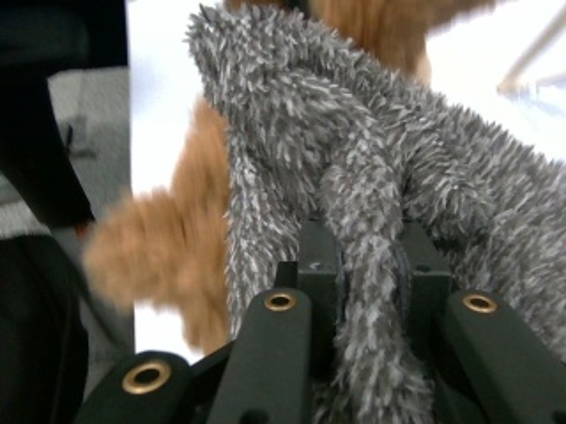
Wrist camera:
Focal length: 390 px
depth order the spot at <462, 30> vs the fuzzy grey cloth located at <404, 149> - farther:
The spot at <462, 30>
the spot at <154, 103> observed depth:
34 centimeters
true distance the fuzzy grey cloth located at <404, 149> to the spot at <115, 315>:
30 centimeters
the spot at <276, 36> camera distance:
14 centimeters
